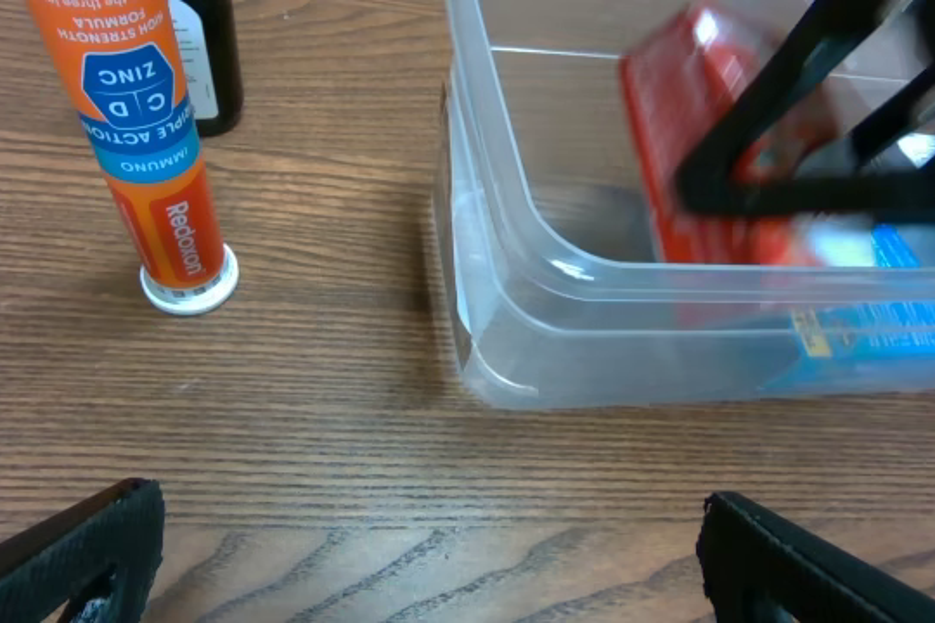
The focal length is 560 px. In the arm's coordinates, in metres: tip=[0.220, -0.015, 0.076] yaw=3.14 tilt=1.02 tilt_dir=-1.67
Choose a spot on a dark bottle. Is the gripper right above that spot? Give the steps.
Dark bottle: at (217, 109)
Spot straight below the gripper: (377, 578)
Gap right in the image ~ -0.081 m
Gap up in the image ~ 0.179 m
Image right, in the arm's axes = (cos(yaw), sin(yaw)) = (cos(3.14), sin(3.14)) = (-1.000, 0.002)
Image up, in the arm's axes = (-sin(yaw), cos(yaw)) = (-0.002, -1.000)
Move = gap right * image right + gap up * image up = -0.081 * (-1.000, 0.002) + 0.179 * (-0.002, -1.000) = (0.081, -0.179) m
Target = tip + move = (0.220, -0.015) + (0.081, -0.179) = (0.301, -0.194) m
Length of the move = sqrt(0.081**2 + (-0.179)**2) = 0.196 m
Lined up (within 0.02 m)? 0.196 >= 0.02, so no
